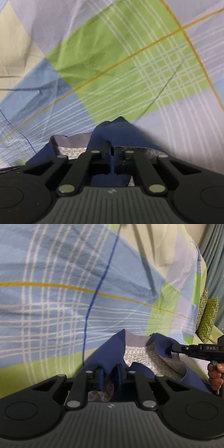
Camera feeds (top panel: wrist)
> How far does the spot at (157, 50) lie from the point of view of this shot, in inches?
Roughly 5.7 inches.
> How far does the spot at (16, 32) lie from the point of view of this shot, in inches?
Roughly 6.2 inches.
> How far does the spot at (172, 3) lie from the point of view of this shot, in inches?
Roughly 4.6 inches.
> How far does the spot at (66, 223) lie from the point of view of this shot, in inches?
Roughly 1.6 inches.
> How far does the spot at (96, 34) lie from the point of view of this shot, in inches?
Roughly 5.6 inches.
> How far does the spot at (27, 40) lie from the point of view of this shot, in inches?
Roughly 6.3 inches.
